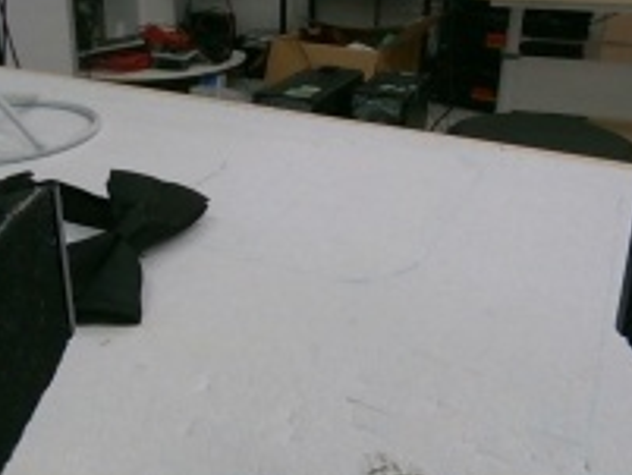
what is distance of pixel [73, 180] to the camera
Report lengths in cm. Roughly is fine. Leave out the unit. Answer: 36
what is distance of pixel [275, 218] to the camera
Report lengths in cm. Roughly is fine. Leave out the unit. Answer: 32
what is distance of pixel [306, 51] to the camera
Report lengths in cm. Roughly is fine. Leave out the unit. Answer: 265
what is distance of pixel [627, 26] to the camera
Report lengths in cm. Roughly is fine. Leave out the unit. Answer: 232
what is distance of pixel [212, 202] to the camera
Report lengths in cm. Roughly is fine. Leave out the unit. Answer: 34
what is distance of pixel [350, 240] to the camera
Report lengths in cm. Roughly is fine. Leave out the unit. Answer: 31
